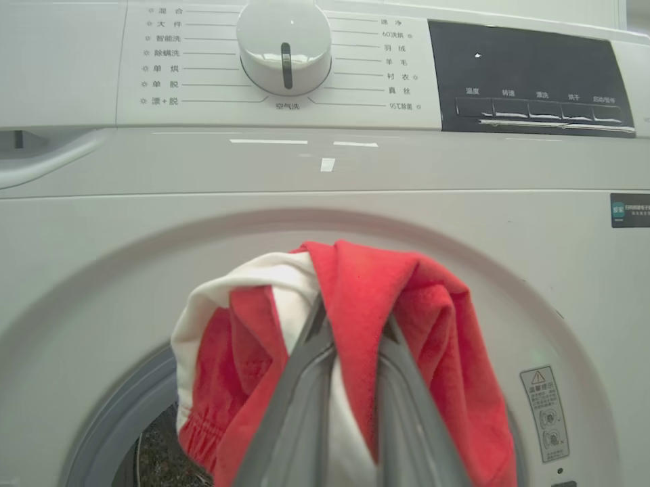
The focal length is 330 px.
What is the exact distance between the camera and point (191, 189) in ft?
0.603

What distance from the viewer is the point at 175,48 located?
0.184 meters

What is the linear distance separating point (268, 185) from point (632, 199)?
0.770 ft

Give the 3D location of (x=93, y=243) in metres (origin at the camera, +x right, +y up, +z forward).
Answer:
(-0.122, 0.000, 0.184)

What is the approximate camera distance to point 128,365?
19.1 centimetres

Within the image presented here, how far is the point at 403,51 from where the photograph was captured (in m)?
0.193

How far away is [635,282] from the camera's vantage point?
0.193 metres

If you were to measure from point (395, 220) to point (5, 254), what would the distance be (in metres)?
0.206

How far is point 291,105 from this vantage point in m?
0.188

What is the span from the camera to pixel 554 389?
21.0cm

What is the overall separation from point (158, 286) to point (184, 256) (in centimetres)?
2.1

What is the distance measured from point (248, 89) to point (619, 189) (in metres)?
0.240

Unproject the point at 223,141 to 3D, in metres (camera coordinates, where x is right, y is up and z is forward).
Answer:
(-0.055, 0.056, 0.185)

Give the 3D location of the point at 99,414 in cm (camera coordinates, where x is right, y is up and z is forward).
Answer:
(-12.4, -9.5, 19.1)

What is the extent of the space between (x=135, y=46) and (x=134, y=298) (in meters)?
0.139

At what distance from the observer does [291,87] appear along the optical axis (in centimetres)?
18.3

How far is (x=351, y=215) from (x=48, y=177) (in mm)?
162

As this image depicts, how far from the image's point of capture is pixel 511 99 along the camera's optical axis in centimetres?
19.4
